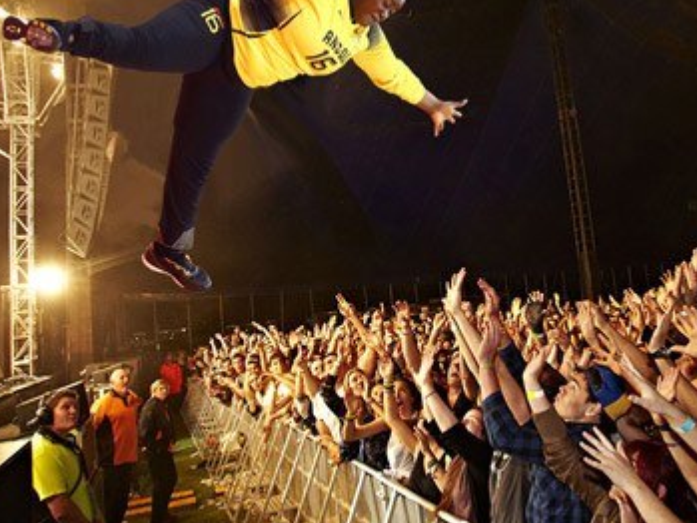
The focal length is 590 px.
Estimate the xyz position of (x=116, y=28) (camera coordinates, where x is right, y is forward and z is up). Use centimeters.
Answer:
(-129, 360, 134)

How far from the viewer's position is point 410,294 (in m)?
17.3

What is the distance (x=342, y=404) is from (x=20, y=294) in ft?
26.0

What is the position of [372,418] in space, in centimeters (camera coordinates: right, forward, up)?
(19, 433, -112)

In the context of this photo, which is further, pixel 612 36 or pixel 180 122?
pixel 612 36

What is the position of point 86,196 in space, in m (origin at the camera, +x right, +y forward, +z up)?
(-4.08, 10.28, 1.06)

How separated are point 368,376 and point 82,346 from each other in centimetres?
821

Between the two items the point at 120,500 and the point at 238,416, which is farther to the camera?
the point at 238,416

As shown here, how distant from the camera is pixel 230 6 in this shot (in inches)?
165

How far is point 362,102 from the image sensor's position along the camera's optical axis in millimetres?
10638

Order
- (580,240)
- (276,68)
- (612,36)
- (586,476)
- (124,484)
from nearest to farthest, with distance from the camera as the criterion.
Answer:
1. (586,476)
2. (276,68)
3. (124,484)
4. (580,240)
5. (612,36)

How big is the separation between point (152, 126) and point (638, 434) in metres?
7.96

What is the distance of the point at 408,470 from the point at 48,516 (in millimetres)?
2092

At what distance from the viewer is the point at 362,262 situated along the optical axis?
596 inches

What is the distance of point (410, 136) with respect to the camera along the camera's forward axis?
1206cm

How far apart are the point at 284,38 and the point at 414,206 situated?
32.0 ft

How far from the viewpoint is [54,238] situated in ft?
34.4

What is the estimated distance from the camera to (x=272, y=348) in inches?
310

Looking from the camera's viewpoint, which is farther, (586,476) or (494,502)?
(494,502)

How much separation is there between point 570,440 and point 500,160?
12.1 meters

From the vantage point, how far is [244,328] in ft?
53.7

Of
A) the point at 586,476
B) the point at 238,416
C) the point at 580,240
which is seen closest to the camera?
the point at 586,476

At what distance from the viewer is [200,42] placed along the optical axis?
400 cm
